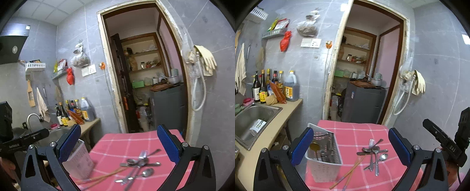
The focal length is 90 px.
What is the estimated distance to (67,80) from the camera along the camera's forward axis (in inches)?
33.57

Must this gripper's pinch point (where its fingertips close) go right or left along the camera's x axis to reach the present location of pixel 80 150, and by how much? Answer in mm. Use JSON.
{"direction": "left", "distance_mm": 133}

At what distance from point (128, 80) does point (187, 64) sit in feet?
3.729

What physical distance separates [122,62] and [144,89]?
0.809 metres

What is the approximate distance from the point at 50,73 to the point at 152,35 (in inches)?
81.86

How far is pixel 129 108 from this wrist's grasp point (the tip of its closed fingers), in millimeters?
1489

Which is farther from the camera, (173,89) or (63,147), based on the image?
(173,89)

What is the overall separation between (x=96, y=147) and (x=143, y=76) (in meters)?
1.872

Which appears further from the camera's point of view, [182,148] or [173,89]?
[173,89]

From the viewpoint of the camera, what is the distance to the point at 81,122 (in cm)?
81.3

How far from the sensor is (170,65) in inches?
58.97

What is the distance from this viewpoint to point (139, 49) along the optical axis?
185.8cm

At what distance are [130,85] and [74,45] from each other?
1.177 metres

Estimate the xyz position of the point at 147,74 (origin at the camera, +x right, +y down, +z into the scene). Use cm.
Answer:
(68.6, -56.5, 194.9)

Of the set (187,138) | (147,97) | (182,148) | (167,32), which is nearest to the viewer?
(182,148)

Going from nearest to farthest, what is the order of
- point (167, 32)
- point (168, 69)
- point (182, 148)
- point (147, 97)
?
point (182, 148)
point (167, 32)
point (168, 69)
point (147, 97)

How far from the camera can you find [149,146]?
35.3cm

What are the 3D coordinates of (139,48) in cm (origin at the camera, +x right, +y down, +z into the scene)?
(51.9, -117.6, 185.1)

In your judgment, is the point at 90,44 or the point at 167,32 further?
the point at 167,32

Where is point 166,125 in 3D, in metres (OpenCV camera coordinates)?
(0.683, 0.378, 1.094)

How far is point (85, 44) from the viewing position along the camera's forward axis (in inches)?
31.37

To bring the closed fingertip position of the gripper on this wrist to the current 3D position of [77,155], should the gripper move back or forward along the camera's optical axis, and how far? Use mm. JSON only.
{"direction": "forward", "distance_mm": 109}

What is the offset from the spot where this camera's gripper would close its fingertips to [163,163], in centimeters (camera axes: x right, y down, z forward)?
(16.6, 19.8, 10.5)

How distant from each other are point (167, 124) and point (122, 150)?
0.970 m

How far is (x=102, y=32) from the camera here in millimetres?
725

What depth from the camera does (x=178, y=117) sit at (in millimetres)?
1019

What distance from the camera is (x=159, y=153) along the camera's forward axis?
0.962 feet
